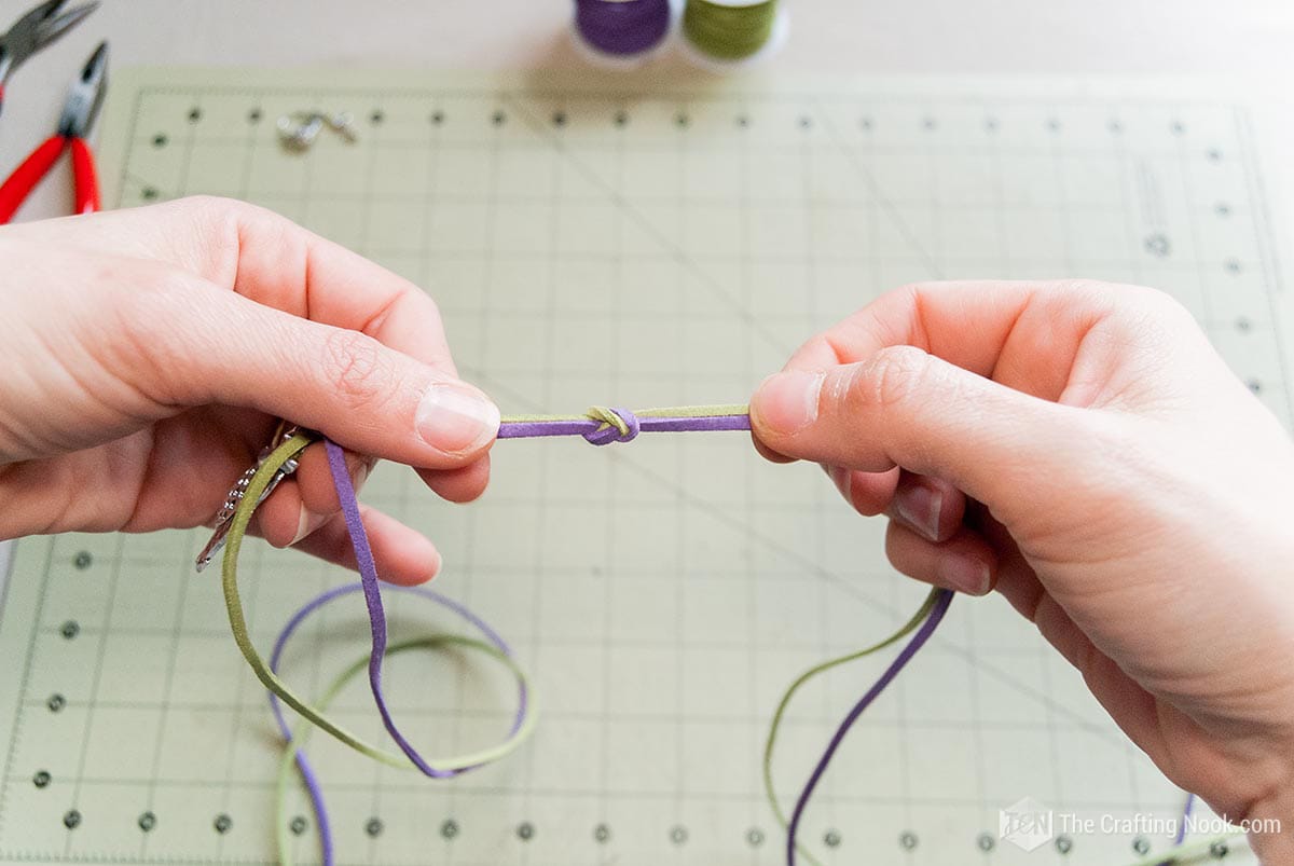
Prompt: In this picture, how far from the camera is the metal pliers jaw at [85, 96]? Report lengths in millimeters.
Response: 445 millimeters.

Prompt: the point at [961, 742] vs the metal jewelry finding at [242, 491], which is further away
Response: The point at [961, 742].

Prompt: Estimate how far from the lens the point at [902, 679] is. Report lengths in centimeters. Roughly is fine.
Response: 40 centimeters.

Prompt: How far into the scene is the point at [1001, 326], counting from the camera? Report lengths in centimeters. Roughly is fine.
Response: 34 centimeters.

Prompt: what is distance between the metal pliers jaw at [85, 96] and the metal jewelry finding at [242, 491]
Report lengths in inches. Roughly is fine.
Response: 8 inches.

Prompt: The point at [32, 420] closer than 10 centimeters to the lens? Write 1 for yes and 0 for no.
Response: 0

